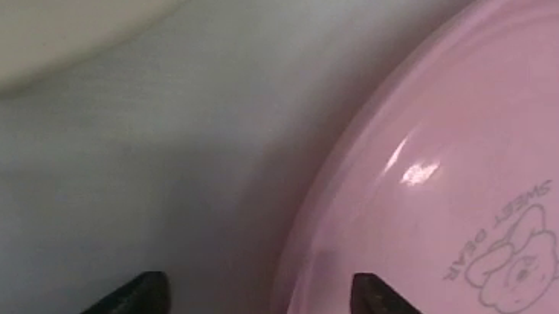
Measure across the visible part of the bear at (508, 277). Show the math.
Actual size ≈ 3.3 cm
Edges: (482, 303), (553, 234)
Size in pixels = √((553 − 482)² + (303 − 234)²) = 99 px
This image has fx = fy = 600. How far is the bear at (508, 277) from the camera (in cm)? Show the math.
Depth = focal length × actual size ÷ size in pixels = 600 × 3.3 ÷ 99 = 20.0 cm
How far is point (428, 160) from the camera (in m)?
0.163
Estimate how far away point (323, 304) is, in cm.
16.7
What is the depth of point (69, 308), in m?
0.138
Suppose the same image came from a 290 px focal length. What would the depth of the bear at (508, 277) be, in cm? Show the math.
Depth = focal length × actual size ÷ size in pixels = 290 × 3.3 ÷ 99 = 9.7 cm
